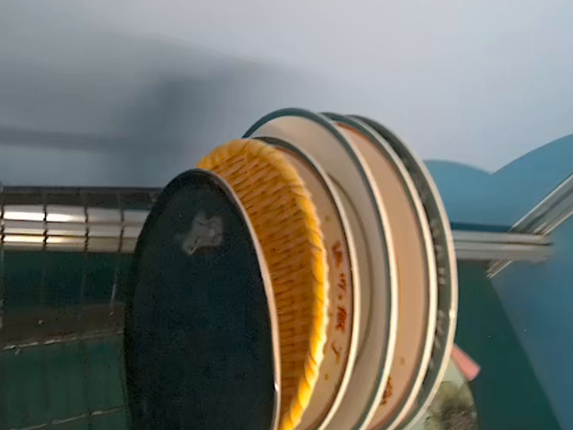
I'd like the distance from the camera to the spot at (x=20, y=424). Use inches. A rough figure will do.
The camera is 19 in from the spot at (x=20, y=424).
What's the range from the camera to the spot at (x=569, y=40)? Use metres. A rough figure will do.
0.55 m or so.
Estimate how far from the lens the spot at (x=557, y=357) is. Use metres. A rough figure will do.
The camera is 0.84 m from the spot at (x=557, y=357).
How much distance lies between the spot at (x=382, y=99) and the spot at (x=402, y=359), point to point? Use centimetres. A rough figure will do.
35 cm or so.
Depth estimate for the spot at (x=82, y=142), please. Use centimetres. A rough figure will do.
The spot at (x=82, y=142) sits about 51 cm away.
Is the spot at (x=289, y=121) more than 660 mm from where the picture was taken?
No.
